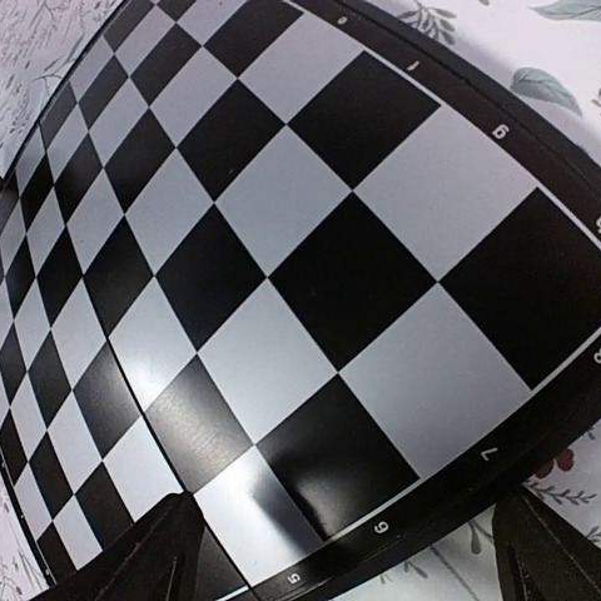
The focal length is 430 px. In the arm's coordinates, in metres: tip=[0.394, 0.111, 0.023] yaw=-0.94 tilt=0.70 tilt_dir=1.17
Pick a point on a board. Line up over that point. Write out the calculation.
Board: at (293, 276)
Where the gripper would land: (354, 508)
Offset right in the picture ≈ -0.017 m
Offset up in the picture ≈ 0.060 m
Picture right, in the arm's axes = (cos(yaw), sin(yaw)) = (cos(-0.94), sin(-0.94)) = (0.590, -0.808)
Picture up, in the arm's axes = (-sin(yaw), cos(yaw)) = (0.808, 0.590)
Move = offset right × picture right + offset up × picture up = -0.017 × (0.590, -0.808) + 0.060 × (0.808, 0.590) = (0.038, 0.049) m
Goal = tip + move = (0.394, 0.111) + (0.038, 0.049) = (0.432, 0.160) m
Distance to move = √(0.038² + 0.049²) = 0.062 m
Lined up to begin with (within 0.02 m)? 0.062 ≥ 0.02, so no
